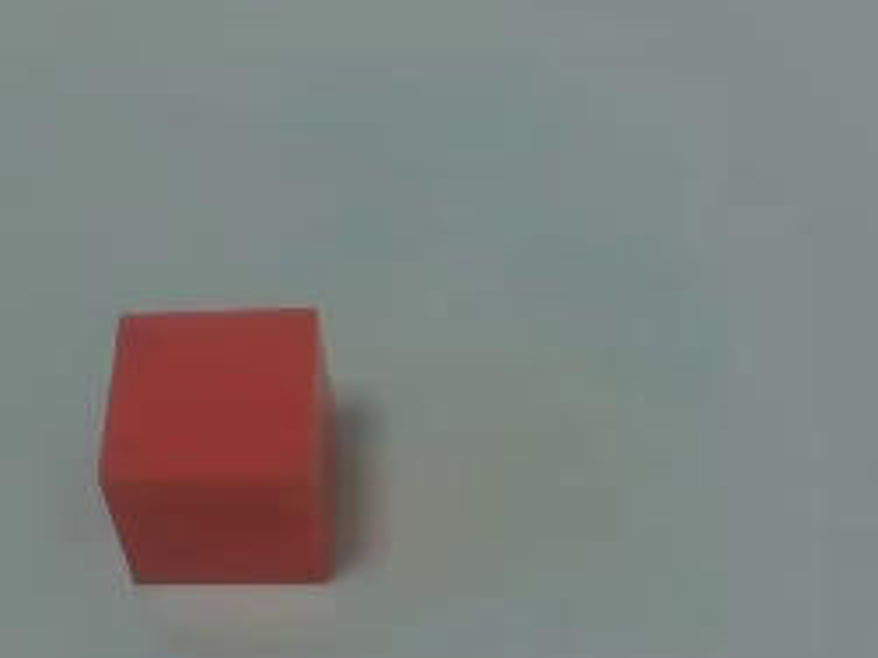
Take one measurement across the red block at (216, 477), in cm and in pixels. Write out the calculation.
Physical size ≈ 5.4 cm
Opposite edges: (216, 313), (216, 582)
Size in the image = 582 - 313 = 269 px
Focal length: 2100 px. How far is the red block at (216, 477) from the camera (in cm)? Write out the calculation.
Depth = focal length · physical size / size in the image = 2100 · 5.4 / 269 = 42.2 cm
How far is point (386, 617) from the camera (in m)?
0.413
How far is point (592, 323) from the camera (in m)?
0.454
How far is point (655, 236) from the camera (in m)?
0.468
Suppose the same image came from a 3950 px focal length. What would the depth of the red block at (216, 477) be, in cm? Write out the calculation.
Depth = focal length · physical size / size in the image = 3950 · 5.4 / 269 = 79.3 cm
